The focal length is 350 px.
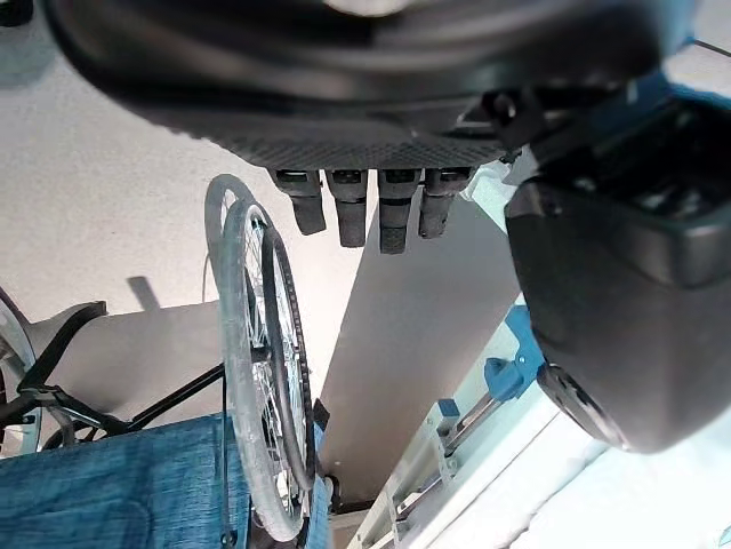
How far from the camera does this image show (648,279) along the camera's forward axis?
0.177 feet

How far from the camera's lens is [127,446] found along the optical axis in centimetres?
51.4

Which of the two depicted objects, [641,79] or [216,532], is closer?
[641,79]

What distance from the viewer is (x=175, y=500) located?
0.440 m

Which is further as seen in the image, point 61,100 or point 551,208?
point 61,100

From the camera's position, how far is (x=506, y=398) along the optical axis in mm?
357

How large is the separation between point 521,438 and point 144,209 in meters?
0.730

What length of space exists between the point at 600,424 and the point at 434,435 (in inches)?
16.63

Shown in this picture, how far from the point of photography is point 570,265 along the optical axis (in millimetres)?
66

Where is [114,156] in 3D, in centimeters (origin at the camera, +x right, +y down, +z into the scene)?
(-46.0, -22.6, 59.6)

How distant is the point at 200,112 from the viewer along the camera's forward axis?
5.5 centimetres

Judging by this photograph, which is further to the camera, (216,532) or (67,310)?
(67,310)

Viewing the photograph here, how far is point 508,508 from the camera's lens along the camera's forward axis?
0.370m

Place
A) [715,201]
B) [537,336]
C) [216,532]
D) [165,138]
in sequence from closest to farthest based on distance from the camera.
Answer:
[715,201] < [537,336] < [216,532] < [165,138]

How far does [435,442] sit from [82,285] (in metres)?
0.749

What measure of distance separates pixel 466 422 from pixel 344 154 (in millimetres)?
416

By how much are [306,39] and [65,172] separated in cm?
78.3

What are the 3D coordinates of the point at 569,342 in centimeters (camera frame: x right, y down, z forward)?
(4.1, 1.2, 7.6)

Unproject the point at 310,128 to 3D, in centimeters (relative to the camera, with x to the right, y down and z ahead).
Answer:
(-1.3, -2.8, 6.0)

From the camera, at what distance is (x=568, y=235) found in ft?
0.206

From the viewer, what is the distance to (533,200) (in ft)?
0.222

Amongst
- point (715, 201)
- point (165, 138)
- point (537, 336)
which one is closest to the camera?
point (715, 201)
